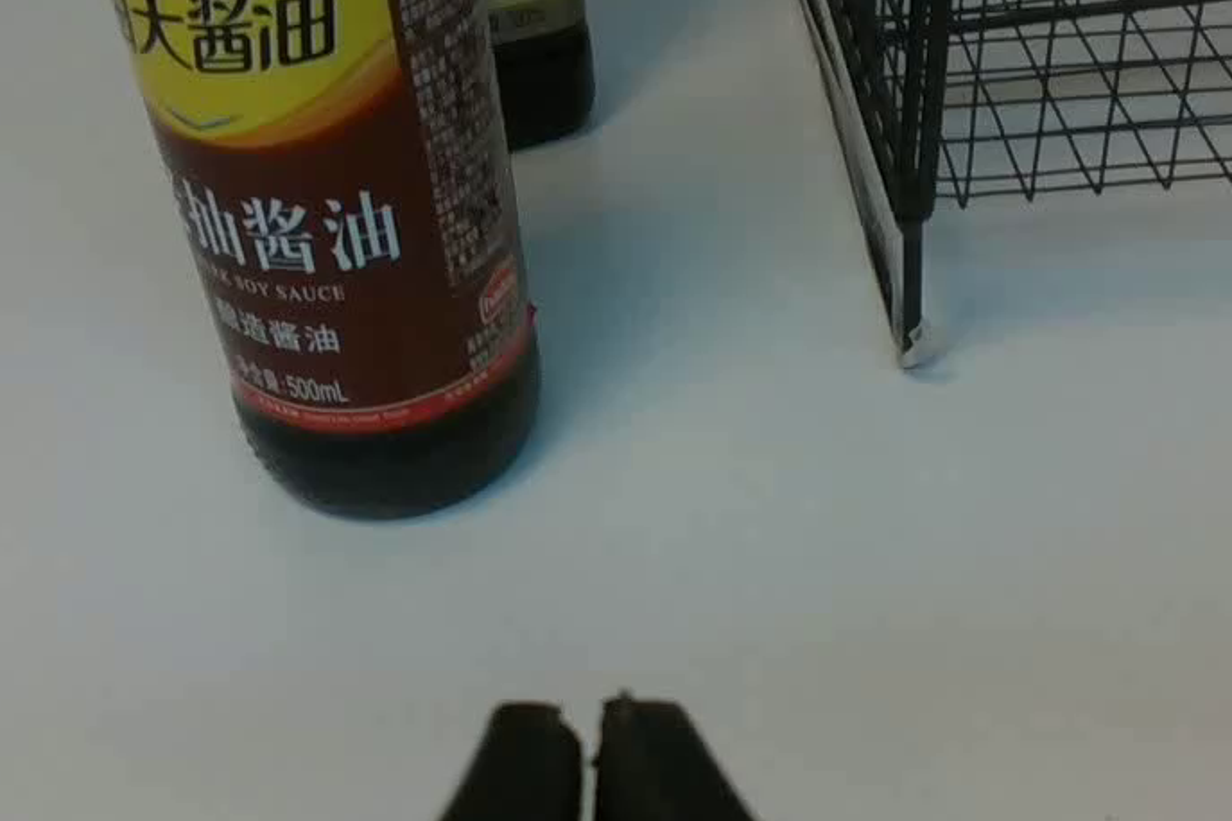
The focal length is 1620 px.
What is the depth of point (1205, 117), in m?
0.40
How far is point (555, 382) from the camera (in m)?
0.37
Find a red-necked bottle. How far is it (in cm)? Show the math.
Position in the image: (347, 165)
Edges: (159, 154), (494, 57)
Apparent size = √((494 − 159)² + (154 − 57)²) = 349 px
Real size ≈ 6.3 cm
Depth = focal length × real size ÷ apparent size = 1620 × 6.3 ÷ 349 = 29.2 cm
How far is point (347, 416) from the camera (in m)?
0.32
